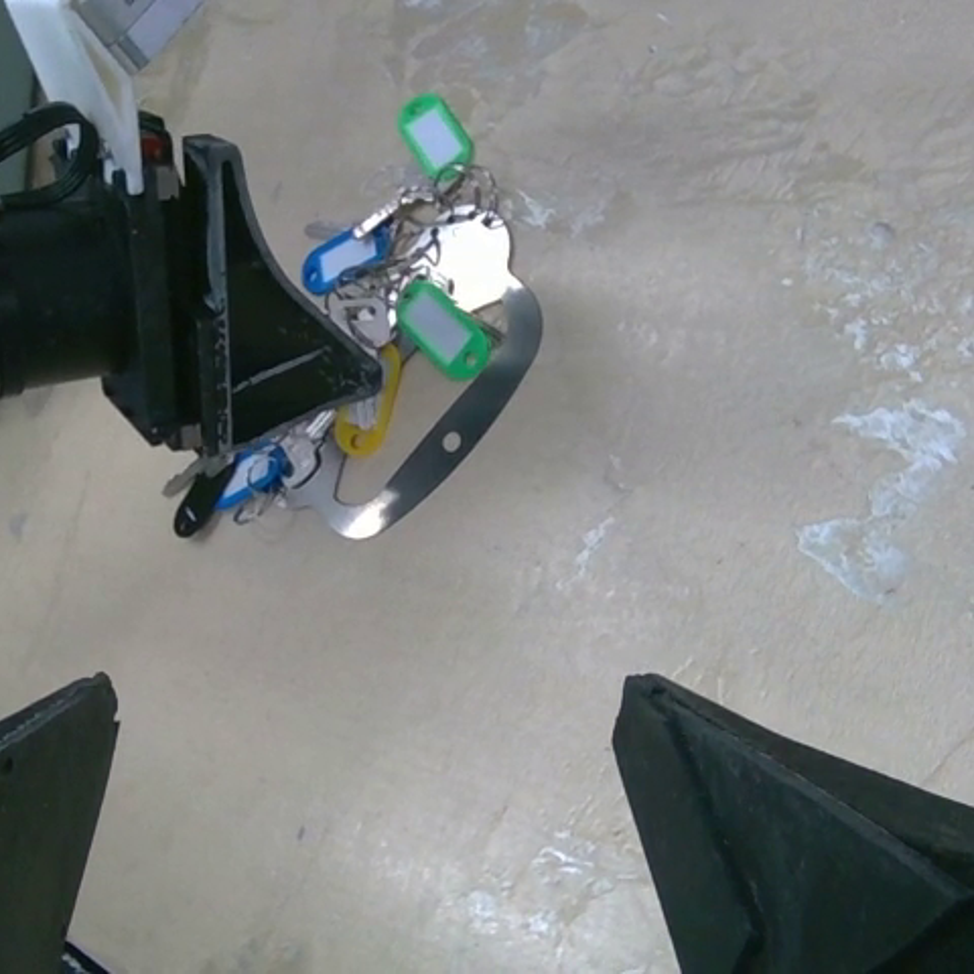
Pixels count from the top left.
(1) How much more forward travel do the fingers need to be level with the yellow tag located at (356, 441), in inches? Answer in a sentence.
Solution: To be level with the yellow tag located at (356, 441), the gripper must still advance 8.1 inches.
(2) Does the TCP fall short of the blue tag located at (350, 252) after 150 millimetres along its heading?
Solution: Yes.
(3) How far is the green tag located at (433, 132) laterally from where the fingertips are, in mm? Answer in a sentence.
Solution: The TCP must translate sideways to align with the green tag located at (433, 132), by 28 millimetres to the right.
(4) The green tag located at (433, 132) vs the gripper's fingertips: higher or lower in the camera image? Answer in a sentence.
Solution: The green tag located at (433, 132) is higher in the camera image.
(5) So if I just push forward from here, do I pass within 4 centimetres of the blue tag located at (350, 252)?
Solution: No.
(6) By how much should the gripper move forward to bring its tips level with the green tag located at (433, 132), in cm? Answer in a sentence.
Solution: For the fingertips to be even with the green tag located at (433, 132), the arm must advance 29.1 centimetres.
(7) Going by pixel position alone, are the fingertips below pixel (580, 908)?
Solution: No.
